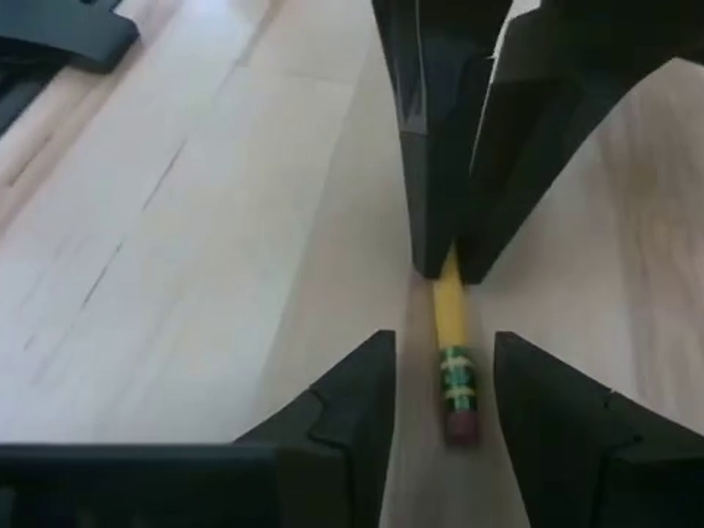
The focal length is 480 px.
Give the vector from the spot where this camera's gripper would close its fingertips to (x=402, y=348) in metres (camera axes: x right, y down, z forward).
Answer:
(-0.009, 0.001, 0.007)

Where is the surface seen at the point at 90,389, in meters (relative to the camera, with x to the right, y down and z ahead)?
(-0.058, 0.028, 0.111)

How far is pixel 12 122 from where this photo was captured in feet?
0.521

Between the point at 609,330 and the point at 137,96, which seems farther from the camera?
the point at 137,96

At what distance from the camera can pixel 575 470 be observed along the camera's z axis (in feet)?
0.210

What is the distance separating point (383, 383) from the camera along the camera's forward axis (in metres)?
0.081

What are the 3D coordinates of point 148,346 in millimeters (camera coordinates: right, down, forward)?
(-47, 20, 116)

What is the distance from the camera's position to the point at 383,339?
10.0 centimetres

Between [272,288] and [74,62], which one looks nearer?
[272,288]

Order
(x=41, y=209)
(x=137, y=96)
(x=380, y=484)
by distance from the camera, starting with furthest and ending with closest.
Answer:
(x=137, y=96), (x=41, y=209), (x=380, y=484)

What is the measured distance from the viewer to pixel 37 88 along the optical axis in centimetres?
16.7

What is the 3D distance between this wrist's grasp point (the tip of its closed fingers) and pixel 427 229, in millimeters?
28

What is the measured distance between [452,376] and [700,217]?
9.7 centimetres

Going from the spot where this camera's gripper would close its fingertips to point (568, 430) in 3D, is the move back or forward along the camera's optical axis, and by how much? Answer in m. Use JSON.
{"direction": "back", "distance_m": 0.041}

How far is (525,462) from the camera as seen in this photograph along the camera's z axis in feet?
0.271

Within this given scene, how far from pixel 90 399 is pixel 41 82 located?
11.7cm

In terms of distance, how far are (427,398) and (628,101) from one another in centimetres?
13.5

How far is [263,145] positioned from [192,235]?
0.123ft

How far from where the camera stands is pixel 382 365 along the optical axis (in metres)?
0.085

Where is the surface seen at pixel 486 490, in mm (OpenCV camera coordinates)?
(28, 48, 97)

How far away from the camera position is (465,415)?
10.1 cm

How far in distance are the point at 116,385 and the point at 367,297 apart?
6.1cm

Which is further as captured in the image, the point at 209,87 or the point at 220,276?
the point at 209,87

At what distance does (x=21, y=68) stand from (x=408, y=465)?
0.180m

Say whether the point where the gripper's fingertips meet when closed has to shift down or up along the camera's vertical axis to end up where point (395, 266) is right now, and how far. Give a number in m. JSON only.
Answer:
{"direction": "up", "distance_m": 0.019}

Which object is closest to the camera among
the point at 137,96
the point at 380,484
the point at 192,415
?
the point at 380,484

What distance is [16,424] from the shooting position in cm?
10.7
